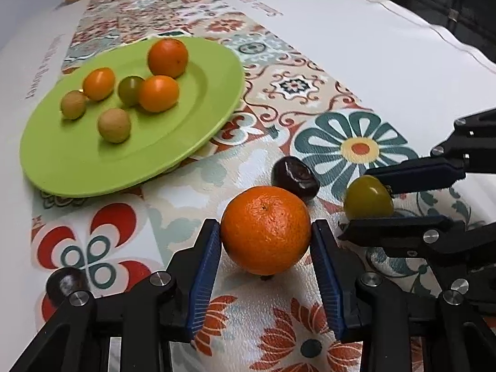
Prompt: Give me the direct distance from the green plate located at (x=66, y=159) to the large round orange located at (x=267, y=225).
A: 17.6 cm
B: 11.7 cm
C: 7.8 cm
Response: A

Prompt: How far should the jaws open to grab the large round orange located at (x=267, y=225)?
A: 2.5 cm
B: 3.8 cm
Response: B

Prompt: Which has the lower depth value, the patterned floral runner located at (x=264, y=369) or the green plate located at (x=66, y=159)?
A: the patterned floral runner
B: the green plate
Response: A

Prompt: Estimate the distance from the camera to the large round orange located at (x=267, y=225).
A: 16.3 cm
B: 24.4 cm
C: 10.9 cm
D: 36.5 cm
Response: C

